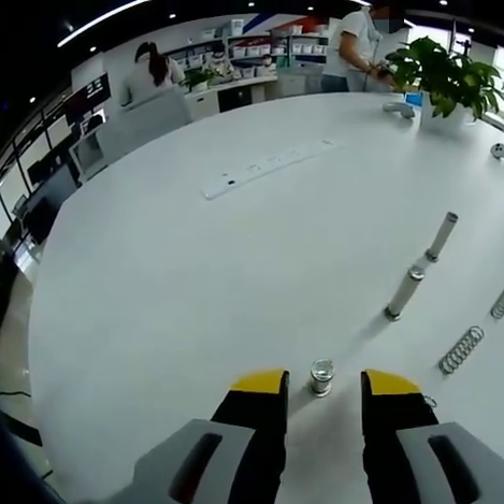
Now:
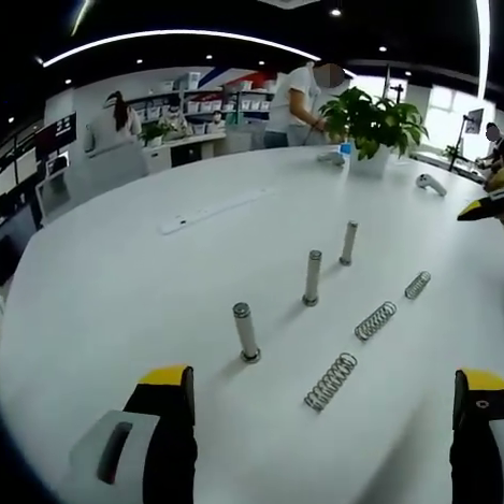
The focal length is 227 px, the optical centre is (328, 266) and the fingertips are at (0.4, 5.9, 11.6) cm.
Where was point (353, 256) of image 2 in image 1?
[441, 252]
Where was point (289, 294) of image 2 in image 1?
[365, 296]
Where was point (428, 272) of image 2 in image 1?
out of view
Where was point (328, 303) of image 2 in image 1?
[413, 318]
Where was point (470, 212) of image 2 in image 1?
out of view
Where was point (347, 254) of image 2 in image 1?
[436, 249]
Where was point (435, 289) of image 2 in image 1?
out of view
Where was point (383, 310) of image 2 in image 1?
[470, 337]
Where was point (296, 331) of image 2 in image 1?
[376, 354]
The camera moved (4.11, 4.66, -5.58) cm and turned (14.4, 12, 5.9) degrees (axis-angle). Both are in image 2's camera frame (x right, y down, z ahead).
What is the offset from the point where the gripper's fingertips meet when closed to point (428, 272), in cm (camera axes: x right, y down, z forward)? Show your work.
Match in image 1: out of view, so can't triangulate
Estimated depth ~ 27.8 cm
Right of the camera ~ 13.1 cm
Down from the camera ~ 0.7 cm
From the fingertips = (right, down, depth) - fingertips = (13.1, 0.7, 27.8) - (0.4, 5.9, 11.6) = (12.7, -5.2, 16.2) cm
Is that point where the fingertips would close? no
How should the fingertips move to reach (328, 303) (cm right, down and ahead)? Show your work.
Match in image 1: (413, 318)
Lens distortion: small
With the camera's turn undone = (413, 318) rotated by (-14.4, -12, -5.9) degrees = (375, 371)
Disparity in y = 371 - 303 = 68 px
Pixels from centre = 371 - 266 = 105 px
Depth = (focal length * move down - pixels from centre * move ahead) / disparity = (227 * 4.66 - 105 * (-5.58)) / 68 = (1057.82 - (-585.9)) / 68 = 1643.72 / 68 = 24.2 cm
Right of the camera = (x - centre x) * depth / focal length = (328 - 328) * 24.2 / 227 = 0.0 cm
Down from the camera = (y - centre y) * depth / focal length = (303 - 266) * 24.2 / 227 = 3.9 cm
From the fingertips = (right, down, depth) - fingertips = (0.0, 3.9, 24.2) - (0.4, 5.9, 11.6) = (-0.4, -2.0, 12.6) cm
Is that point where the fingertips would close? no
